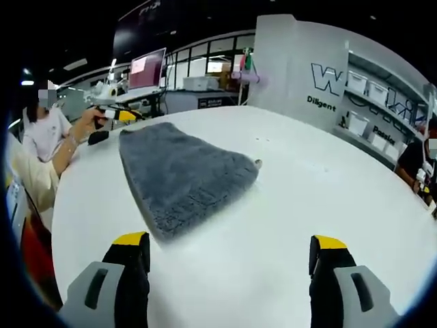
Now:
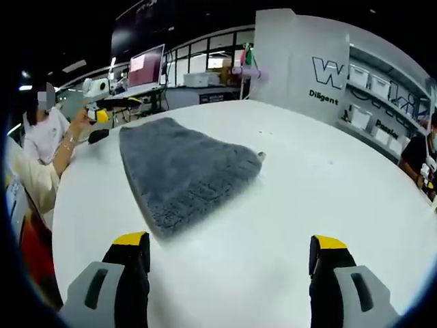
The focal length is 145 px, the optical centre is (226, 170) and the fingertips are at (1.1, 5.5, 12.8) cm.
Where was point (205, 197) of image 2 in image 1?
[204, 203]
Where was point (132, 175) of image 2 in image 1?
[133, 180]
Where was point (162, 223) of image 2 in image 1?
[164, 226]
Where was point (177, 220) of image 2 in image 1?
[177, 223]
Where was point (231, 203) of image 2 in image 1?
[228, 209]
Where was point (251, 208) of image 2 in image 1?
[248, 213]
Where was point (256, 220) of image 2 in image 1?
[252, 225]
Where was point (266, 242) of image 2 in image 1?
[262, 246]
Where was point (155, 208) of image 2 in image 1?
[156, 211]
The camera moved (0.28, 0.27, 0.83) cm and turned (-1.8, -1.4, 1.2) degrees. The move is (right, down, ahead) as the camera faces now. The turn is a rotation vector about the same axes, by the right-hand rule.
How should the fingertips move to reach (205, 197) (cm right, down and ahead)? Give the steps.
In image 1: (204, 203)
Lens distortion: small
Without the rotation = (204, 203) rotated by (1.8, 1.4, -1.2) degrees = (208, 199)
Parallax in x = 208 − 205 = 3 px, too small to triangulate
Estimated depth ≈ 16.8 cm
Right of the camera ≈ -2.5 cm
Down from the camera ≈ 3.3 cm
Offset = (right, down, depth) − fingertips = (-2.5, 3.3, 16.8) − (1.1, 5.5, 12.8) = (-3.6, -2.2, 4.0) cm
Would closing now pinch that exact spot? no
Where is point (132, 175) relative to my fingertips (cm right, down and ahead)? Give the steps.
In image 1: (133, 180)
Lens distortion: too large to triangulate
Estimated depth ≈ 18.8 cm
Right of the camera ≈ -14.5 cm
Down from the camera ≈ 0.9 cm
Offset = (right, down, depth) − fingertips = (-14.5, 0.9, 18.8) − (1.1, 5.5, 12.8) = (-15.6, -4.6, 6.0) cm
Would closing now pinch that exact spot? no
